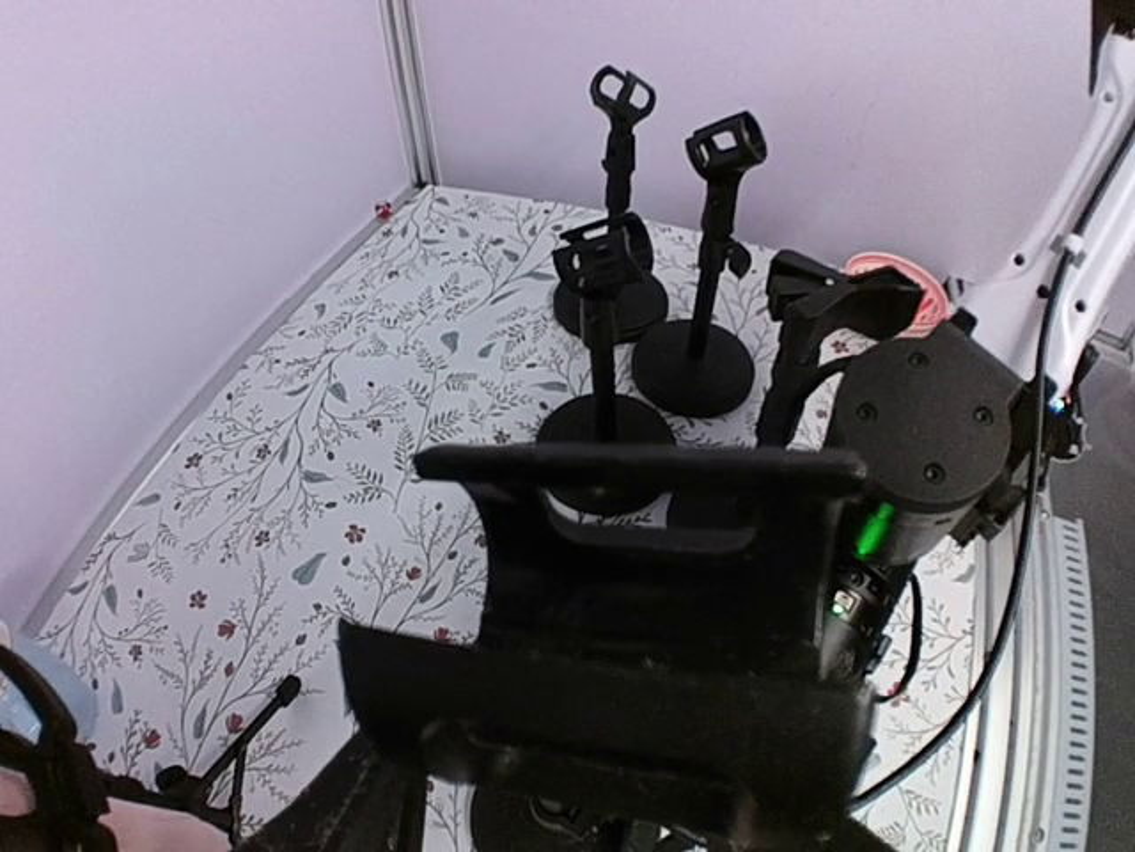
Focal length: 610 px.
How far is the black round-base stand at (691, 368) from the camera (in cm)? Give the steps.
Physical span ≈ 10.8 cm
Opposite edges: (634, 357), (753, 381)
Span in the image = √((753 - 634)² + (381 - 357)²) = 121 px
Depth = focal length · physical span / span in the image = 610 · 10.8 / 121 = 54.4 cm
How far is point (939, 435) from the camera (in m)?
0.151
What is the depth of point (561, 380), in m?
0.538
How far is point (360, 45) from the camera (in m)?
0.623
